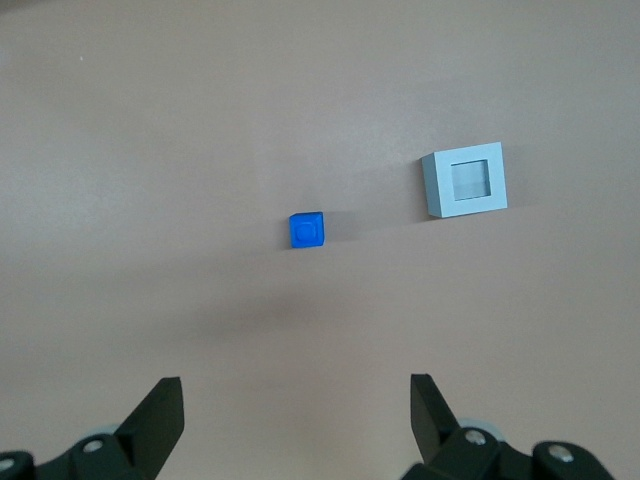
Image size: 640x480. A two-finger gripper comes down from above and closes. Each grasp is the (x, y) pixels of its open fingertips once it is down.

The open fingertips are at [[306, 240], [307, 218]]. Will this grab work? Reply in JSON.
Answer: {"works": false, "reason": "too_narrow"}

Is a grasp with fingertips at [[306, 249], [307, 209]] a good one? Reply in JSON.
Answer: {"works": true}

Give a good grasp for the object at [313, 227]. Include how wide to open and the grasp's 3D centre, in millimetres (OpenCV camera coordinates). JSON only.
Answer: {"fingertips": [[285, 232], [329, 228]], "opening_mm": 66, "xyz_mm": [-25, -15, 570]}

